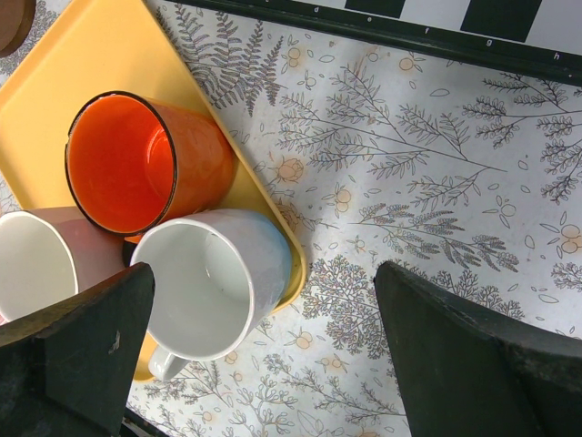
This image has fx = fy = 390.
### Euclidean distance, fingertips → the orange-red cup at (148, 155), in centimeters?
~21.0 cm

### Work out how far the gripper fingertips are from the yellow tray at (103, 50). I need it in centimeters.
~28.6 cm

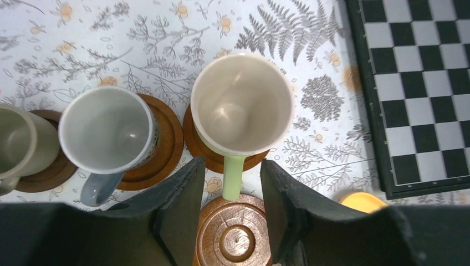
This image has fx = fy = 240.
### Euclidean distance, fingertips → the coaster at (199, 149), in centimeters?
~13.0 cm

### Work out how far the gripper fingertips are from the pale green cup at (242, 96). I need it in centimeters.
~11.9 cm

